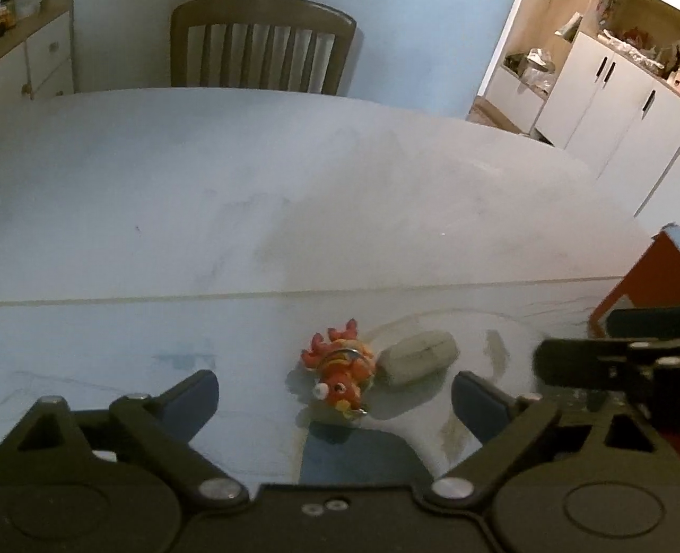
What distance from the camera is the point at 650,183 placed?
1571mm

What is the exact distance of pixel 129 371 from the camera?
0.187 metres

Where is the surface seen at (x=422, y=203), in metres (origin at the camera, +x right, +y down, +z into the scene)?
(0.074, -0.066, 0.348)

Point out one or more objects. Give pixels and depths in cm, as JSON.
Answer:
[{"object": "table", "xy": [188, 176], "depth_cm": 30.3}, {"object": "chair", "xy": [262, 46], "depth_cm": 89.2}]

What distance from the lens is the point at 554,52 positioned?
215.6 cm

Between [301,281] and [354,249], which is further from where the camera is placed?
[354,249]

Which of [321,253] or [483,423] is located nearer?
[483,423]

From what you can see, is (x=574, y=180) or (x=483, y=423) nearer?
(x=483, y=423)

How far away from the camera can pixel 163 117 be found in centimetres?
35.7

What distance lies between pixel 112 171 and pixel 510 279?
0.347 meters

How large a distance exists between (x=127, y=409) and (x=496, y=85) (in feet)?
10.627

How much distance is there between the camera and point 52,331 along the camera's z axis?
0.613 feet

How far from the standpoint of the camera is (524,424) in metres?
0.082

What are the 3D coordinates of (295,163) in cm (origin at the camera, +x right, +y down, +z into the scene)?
(-4.0, -10.2, 34.5)

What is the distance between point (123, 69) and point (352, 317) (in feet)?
3.525

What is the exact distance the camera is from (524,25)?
91.20 inches

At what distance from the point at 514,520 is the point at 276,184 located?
0.997 feet

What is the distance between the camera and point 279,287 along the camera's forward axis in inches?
9.82
